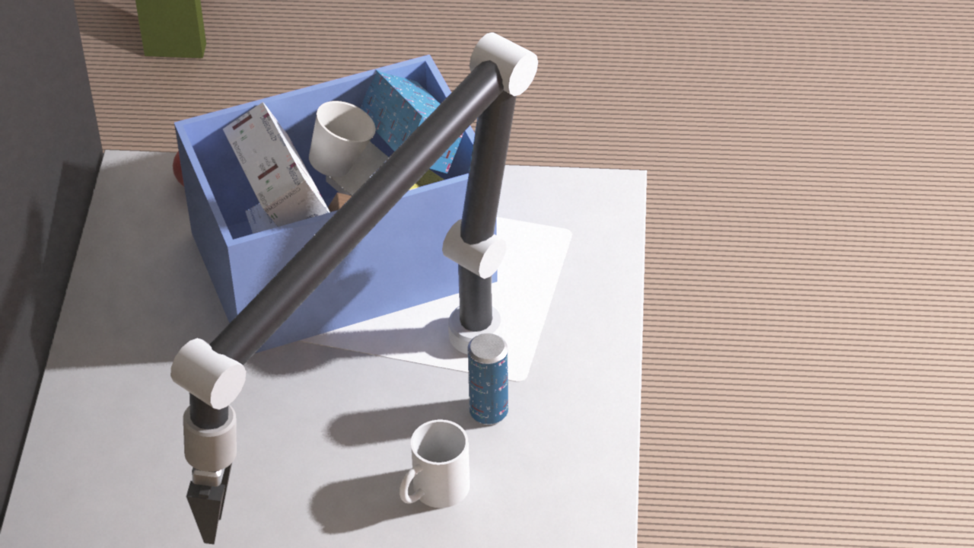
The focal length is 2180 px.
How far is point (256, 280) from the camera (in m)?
2.931
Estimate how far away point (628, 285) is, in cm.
311.2
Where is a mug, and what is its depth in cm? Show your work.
Location: (438, 465)
Edge pixels: (431, 506), (444, 420)
Span in the image = sqrt((444 - 431)**2 + (506 - 420)**2) = 87 px
Real span ~ 11.3 cm
Distance from the camera = focal length * real span / span in the image = 2180 * 11.3 / 87 = 283.1 cm
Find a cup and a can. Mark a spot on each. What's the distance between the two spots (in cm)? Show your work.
Cup: pixel (339, 138), depth ~ 298.6 cm
Can: pixel (488, 378), depth ~ 286.5 cm
Gap across the image ~ 38.3 cm
Depth gap = 298.6 - 286.5 = 12.1 cm
Total distance = sqrt(gap across the image**2 + depth gap**2) = sqrt(38.3**2 + 12.1**2) = 40.2 cm
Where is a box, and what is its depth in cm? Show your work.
Location: (274, 167)
Edge pixels: (250, 182), (298, 155)
Span in the image = sqrt((298 - 250)**2 + (182 - 155)**2) = 55 px
Real span ~ 7.5 cm
Distance from the camera = focal length * real span / span in the image = 2180 * 7.5 / 55 = 297.3 cm
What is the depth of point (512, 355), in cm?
302.2
